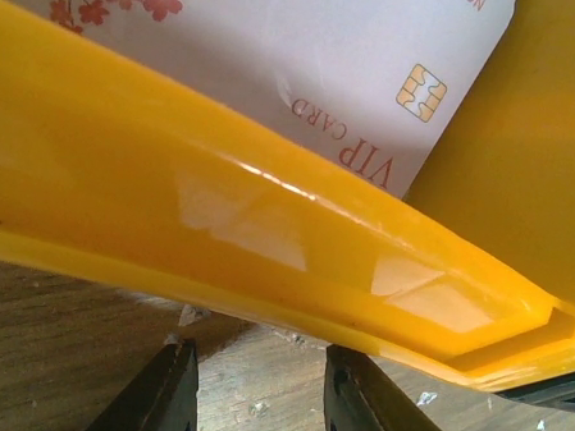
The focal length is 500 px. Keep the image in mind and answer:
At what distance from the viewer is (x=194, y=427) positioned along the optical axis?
0.320ft

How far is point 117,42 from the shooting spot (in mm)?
73

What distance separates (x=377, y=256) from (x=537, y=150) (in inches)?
2.13

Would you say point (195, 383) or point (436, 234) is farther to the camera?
point (195, 383)

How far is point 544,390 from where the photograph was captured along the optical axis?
0.346ft

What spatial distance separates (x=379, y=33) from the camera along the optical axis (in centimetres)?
9.3

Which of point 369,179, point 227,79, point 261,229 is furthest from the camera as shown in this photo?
point 369,179

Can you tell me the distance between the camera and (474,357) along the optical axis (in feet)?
0.298

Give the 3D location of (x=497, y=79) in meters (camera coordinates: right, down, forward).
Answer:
(0.046, -0.030, 0.110)

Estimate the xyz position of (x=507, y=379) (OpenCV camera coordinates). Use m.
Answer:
(0.040, 0.030, 0.095)

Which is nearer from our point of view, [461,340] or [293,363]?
[461,340]

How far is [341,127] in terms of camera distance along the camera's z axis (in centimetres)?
9.6

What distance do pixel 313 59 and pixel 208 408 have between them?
0.072 m

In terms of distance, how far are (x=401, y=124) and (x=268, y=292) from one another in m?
0.051

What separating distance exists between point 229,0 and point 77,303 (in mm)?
57

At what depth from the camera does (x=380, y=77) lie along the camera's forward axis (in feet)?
0.315

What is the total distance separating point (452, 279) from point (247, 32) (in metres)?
0.050

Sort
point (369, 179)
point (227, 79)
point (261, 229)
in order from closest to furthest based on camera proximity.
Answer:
point (261, 229), point (227, 79), point (369, 179)

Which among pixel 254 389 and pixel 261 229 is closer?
pixel 261 229

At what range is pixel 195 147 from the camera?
4.9cm

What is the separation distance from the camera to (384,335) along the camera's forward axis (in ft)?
0.269

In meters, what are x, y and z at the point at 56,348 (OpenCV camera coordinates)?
(-0.039, 0.023, 0.084)

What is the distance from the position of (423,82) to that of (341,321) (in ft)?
0.174
